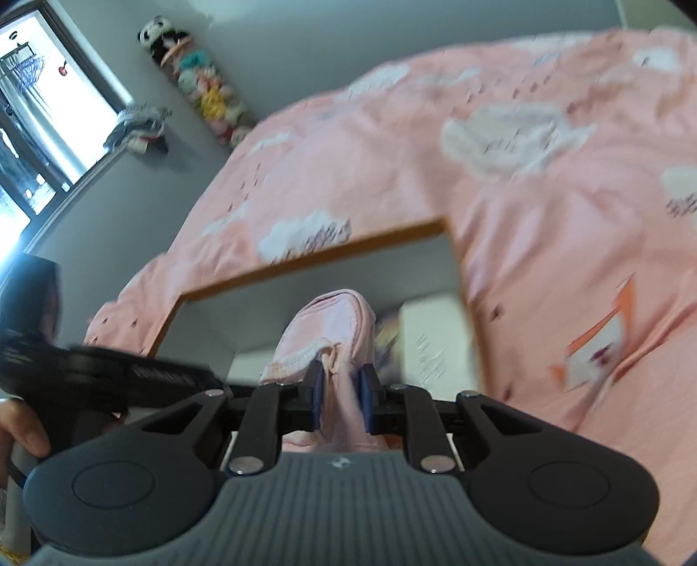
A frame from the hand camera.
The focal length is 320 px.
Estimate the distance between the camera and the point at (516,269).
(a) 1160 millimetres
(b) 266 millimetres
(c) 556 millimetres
b

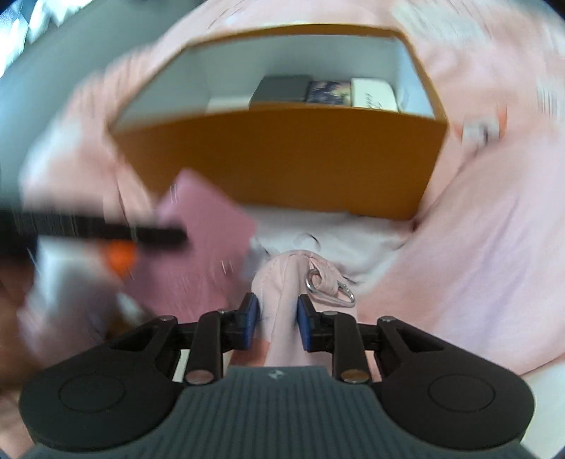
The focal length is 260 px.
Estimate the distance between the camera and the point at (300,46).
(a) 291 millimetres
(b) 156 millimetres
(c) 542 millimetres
a

